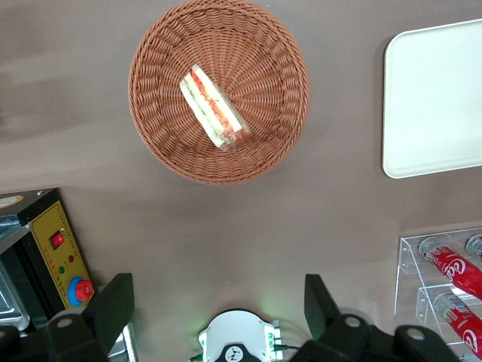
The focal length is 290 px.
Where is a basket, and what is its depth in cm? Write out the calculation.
Position in the image: (162, 144)
Endpoints: (128, 92), (309, 92)
Span in the image = 309 - 128 = 181 px
True span ≈ 28.9 cm
Distance from the camera = focal length * true span / span in the image = 290 * 28.9 / 181 = 46.3 cm
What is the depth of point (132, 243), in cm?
62.7
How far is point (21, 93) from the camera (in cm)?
50.8
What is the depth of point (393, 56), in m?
0.506
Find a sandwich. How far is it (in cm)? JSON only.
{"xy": [215, 108], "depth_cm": 43.4}
